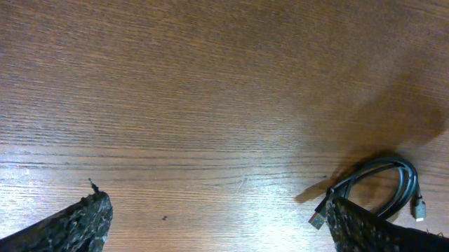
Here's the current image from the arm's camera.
[request] Of the surface at (x=179, y=232) and the surface at (x=162, y=76), which is a longer way from the camera?
A. the surface at (x=162, y=76)
B. the surface at (x=179, y=232)
[reply] B
[request] Depth ordering question: the coil at (x=385, y=183) in front of the surface at (x=45, y=150) relative to the camera?
A. No
B. Yes
[reply] A
[request] The surface at (x=297, y=164) — depth?
A. 82 centimetres
B. 42 centimetres
C. 21 centimetres
D. 163 centimetres
[reply] C
[request] I want to know how far the surface at (x=416, y=86) is from the camera.
A. 20 centimetres
B. 29 centimetres
C. 41 centimetres
[reply] A
